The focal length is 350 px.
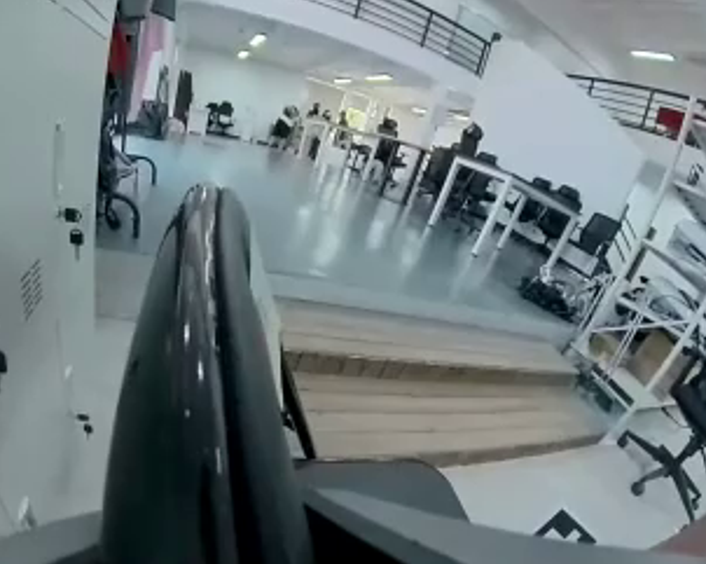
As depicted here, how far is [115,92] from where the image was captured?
937 millimetres

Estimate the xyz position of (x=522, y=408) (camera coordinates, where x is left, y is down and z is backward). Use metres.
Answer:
(-0.819, 0.565, -1.618)

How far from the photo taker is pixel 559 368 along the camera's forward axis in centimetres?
195.4

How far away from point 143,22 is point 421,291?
1.71 meters

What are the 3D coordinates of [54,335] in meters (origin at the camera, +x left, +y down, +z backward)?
(0.457, 0.078, -0.412)

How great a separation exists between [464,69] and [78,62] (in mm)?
7145

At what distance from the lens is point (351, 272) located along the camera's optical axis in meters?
1.66

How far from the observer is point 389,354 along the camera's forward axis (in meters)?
1.32

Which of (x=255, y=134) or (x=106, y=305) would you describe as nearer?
(x=106, y=305)

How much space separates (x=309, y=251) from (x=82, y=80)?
134.1cm

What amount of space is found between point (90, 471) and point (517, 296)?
261.6cm

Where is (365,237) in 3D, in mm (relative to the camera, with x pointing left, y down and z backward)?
(-86, -284, -2315)

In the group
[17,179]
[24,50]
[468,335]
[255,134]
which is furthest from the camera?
[255,134]

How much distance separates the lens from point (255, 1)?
449.3 cm

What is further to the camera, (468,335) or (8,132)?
(468,335)

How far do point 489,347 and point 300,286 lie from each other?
100.3 centimetres

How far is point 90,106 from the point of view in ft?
1.50

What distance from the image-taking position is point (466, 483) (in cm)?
120.0

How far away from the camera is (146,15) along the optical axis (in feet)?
3.36

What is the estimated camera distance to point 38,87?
0.26m

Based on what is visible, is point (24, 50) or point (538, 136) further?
point (538, 136)

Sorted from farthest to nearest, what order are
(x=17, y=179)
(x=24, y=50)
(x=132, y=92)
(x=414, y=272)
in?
1. (x=414, y=272)
2. (x=132, y=92)
3. (x=17, y=179)
4. (x=24, y=50)

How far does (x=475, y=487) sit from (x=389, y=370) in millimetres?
542
